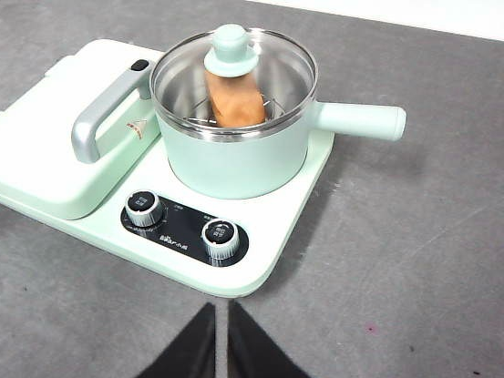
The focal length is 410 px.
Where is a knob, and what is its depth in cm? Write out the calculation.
Position in the image: (219, 234)
Opposite edges: (220, 219), (220, 259)
Span in the image = 259 - 219 = 40 px
Actual span ≈ 3.7 cm
Distance from the camera = focal length × actual span / span in the image = 410 × 3.7 / 40 = 37.9 cm
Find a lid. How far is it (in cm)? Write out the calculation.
Position in the image: (283, 68)
Opposite edges: (150, 83), (314, 83)
Span in the image = 314 - 150 = 164 px
Actual span ≈ 15.3 cm
Distance from the camera = focal length × actual span / span in the image = 410 × 15.3 / 164 = 38.2 cm
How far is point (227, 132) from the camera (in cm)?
34.5
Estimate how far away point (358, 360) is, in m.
0.364
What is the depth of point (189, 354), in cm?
8.9
